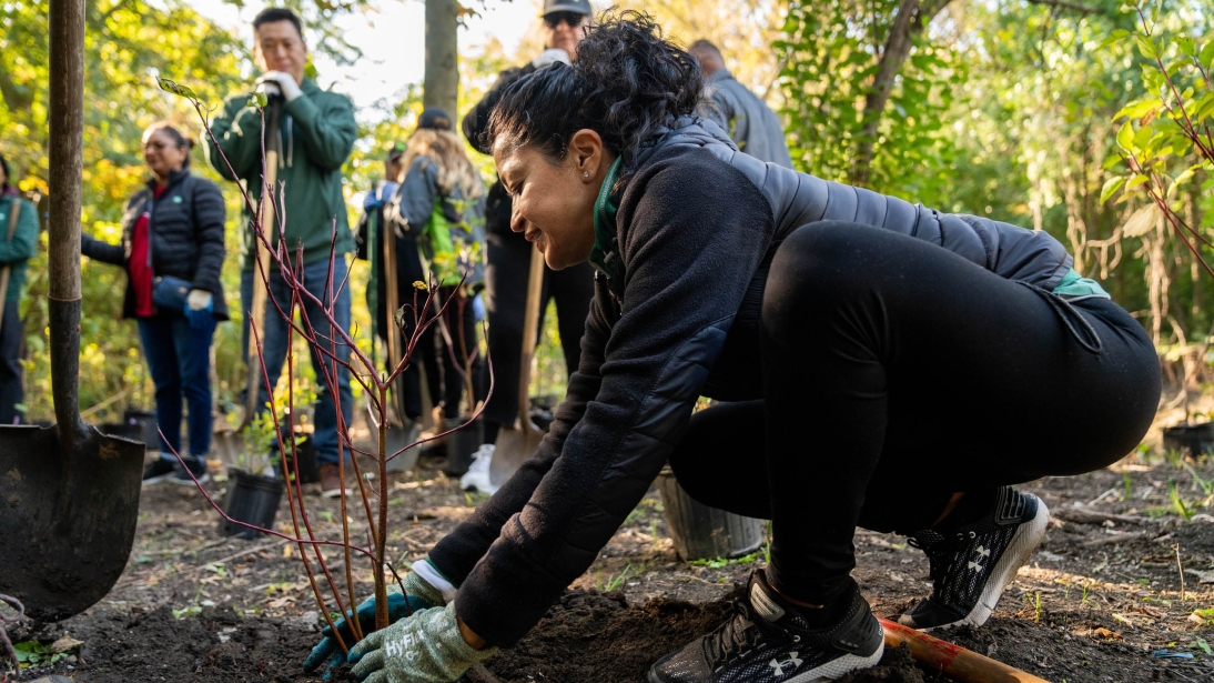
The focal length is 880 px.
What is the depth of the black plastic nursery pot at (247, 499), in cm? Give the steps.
Opposite edges: (256, 474), (245, 539)
True size ≈ 25.7 cm
Size in pixels = √((256 − 245)² + (539 − 474)²) = 66 px
Distance = focal length × true size ÷ size in pixels = 880 × 25.7 ÷ 66 = 342.7 cm
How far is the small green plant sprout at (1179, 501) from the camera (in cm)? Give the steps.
Opposite edges: (1167, 483), (1190, 518)
True size ≈ 13.1 cm
Size in pixels = √((1190 − 1167)² + (518 − 483)²) = 42 px
Distance = focal length × true size ÷ size in pixels = 880 × 13.1 ÷ 42 = 274.5 cm
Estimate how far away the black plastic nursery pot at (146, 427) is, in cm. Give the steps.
Opposite edges: (149, 411), (149, 450)
True size ≈ 29.9 cm
Size in pixels = 450 − 411 = 39 px
Distance = focal length × true size ÷ size in pixels = 880 × 29.9 ÷ 39 = 674.7 cm
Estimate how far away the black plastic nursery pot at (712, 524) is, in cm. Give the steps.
Opposite edges: (655, 480), (763, 543)
True size ≈ 36.4 cm
Size in pixels = √((763 − 655)² + (543 − 480)²) = 125 px
Distance = focal length × true size ÷ size in pixels = 880 × 36.4 ÷ 125 = 256.3 cm
